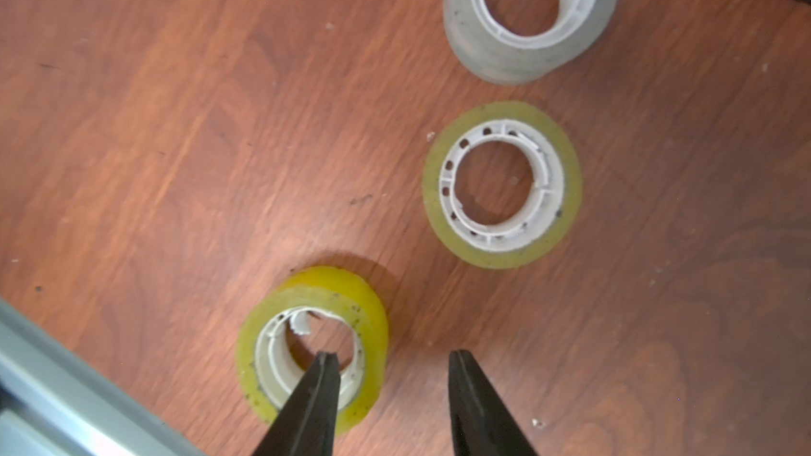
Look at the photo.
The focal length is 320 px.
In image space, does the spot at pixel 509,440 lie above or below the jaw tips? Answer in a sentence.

In the photo, the spot at pixel 509,440 is below the jaw tips.

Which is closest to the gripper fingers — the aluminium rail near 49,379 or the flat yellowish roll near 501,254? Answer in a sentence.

The hand is nearer to either the aluminium rail near 49,379 or the flat yellowish roll near 501,254, and that one is the flat yellowish roll.

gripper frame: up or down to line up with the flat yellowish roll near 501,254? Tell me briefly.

Move the gripper up.

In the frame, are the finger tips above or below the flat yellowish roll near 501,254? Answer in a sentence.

In the frame, the finger tips are below the flat yellowish roll near 501,254.

